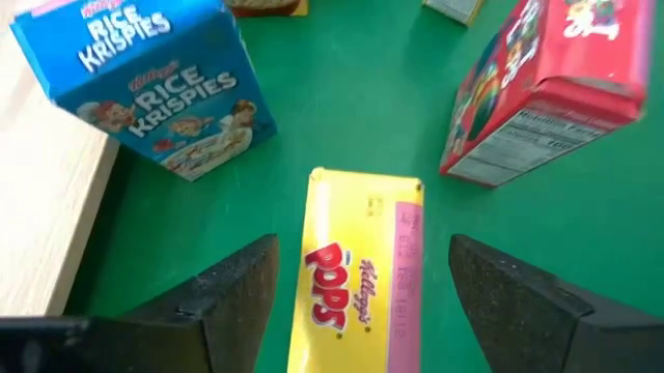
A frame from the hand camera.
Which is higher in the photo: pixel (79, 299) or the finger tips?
the finger tips
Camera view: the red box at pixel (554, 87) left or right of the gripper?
right
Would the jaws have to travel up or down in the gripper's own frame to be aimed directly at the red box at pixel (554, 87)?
up
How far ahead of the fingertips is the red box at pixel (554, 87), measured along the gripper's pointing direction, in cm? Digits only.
3.4
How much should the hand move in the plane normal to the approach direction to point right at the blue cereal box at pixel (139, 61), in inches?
3.3 to the left, 2.3 up
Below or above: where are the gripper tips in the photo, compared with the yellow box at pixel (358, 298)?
above
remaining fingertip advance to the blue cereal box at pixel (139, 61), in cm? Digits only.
3.9
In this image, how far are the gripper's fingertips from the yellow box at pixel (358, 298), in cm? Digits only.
1.7
